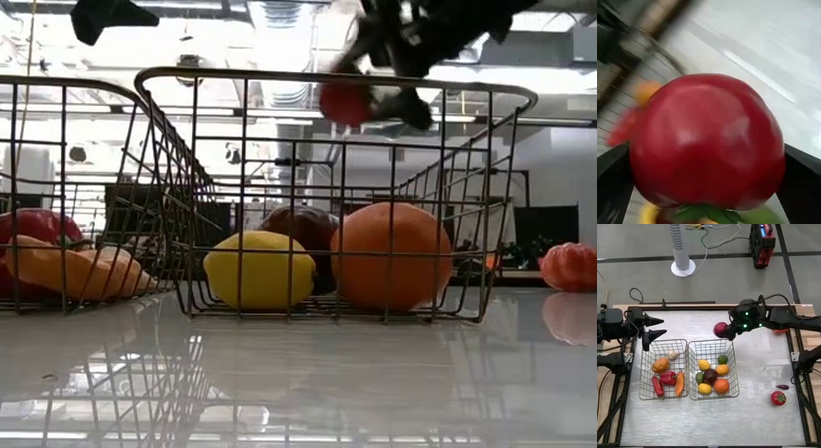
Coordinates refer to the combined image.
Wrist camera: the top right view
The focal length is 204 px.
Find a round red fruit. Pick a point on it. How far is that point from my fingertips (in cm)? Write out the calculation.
Where the fingertips would meet: pixel (702, 148), depth ≈ 10.9 cm
Round red fruit: pixel (708, 140), depth ≈ 7.2 cm
Forward = object depth - fingertip depth = 7.2 - 10.9 = -3.7 cm
Right of the fingertips ≈ -0.2 cm
Down from the fingertips ≈ -0.9 cm
Distance = √(forward² + right² + down²) = √((-3.7)² + (-0.2)² + (-0.9)²) = 3.8 cm
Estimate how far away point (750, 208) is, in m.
0.08
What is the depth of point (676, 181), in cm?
7.6
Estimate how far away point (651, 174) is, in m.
0.08
